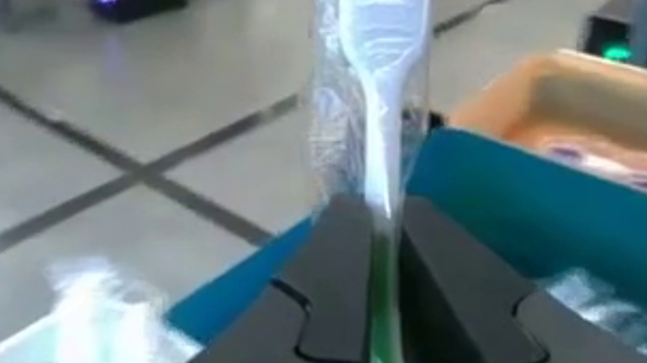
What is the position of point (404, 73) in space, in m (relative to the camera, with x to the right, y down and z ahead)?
(0.012, -0.017, 0.106)

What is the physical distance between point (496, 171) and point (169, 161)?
6.195ft

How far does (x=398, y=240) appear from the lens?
9.2 centimetres

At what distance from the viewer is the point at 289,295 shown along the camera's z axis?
2.91 inches

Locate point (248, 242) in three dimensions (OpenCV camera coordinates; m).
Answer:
(-0.201, 0.159, 1.869)

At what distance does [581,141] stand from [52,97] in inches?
93.43

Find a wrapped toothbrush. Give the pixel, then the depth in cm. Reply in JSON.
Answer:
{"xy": [370, 9], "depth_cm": 10.5}

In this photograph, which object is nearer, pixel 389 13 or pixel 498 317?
pixel 498 317

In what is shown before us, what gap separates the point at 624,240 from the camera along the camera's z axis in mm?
392

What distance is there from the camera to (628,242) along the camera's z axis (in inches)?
15.35

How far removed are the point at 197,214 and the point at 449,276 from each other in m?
1.927

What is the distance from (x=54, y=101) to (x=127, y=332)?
2.517 meters

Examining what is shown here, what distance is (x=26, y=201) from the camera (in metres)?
1.981

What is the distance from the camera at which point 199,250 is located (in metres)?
1.826

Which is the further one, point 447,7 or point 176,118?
point 447,7

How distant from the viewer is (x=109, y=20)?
329.0 centimetres

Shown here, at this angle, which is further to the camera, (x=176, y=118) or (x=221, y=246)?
(x=176, y=118)

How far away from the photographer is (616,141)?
22.22 inches
